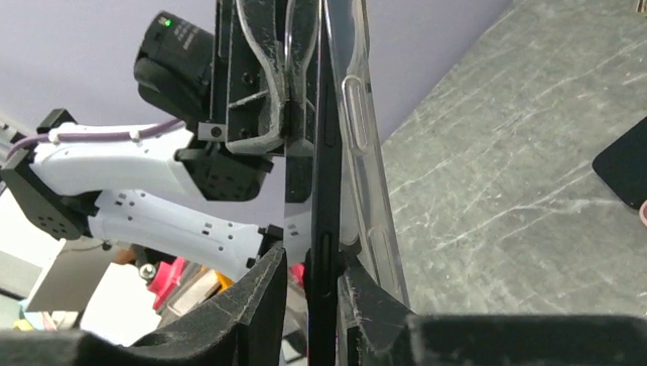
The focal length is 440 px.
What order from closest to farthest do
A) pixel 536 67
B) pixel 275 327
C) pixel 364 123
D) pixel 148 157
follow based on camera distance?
pixel 275 327 → pixel 364 123 → pixel 148 157 → pixel 536 67

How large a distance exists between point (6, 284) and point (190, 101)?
3667mm

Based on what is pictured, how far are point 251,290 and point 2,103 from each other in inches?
34.08

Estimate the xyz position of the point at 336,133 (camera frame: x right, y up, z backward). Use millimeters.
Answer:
(4, 15, -133)

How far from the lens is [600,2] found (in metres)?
0.496

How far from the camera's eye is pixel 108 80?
2.416 ft

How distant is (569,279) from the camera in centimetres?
34.7

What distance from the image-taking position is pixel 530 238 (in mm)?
401

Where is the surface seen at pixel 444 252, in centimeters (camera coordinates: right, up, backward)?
(13.7, -7.8, -48.8)

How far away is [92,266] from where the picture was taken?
1.100m

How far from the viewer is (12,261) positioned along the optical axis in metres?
3.063

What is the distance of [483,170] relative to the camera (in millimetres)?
510

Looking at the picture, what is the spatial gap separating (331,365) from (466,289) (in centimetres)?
34.1

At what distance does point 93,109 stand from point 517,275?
716 mm

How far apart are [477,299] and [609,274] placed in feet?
0.397

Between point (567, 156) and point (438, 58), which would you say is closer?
point (567, 156)

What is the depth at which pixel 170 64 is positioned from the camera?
309 mm

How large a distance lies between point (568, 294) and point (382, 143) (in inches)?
18.91

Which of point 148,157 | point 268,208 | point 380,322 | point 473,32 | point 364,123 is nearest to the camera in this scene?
point 380,322

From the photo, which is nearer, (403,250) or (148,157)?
(148,157)

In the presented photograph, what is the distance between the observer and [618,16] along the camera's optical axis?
46.2 centimetres

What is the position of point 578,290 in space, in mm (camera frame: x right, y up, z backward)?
(201, -85, -335)
